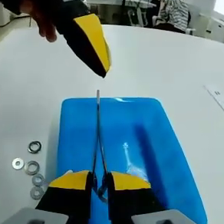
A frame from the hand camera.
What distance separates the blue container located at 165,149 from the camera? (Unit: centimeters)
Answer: Roughly 17.3 centimeters from the viewpoint.
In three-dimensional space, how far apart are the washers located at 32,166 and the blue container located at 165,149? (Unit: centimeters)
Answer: Approximately 15.7 centimeters.
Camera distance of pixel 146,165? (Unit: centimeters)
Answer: It's about 19.3 centimeters away.
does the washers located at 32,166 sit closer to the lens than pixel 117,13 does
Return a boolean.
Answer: true
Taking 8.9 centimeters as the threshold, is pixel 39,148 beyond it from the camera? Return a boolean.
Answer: true
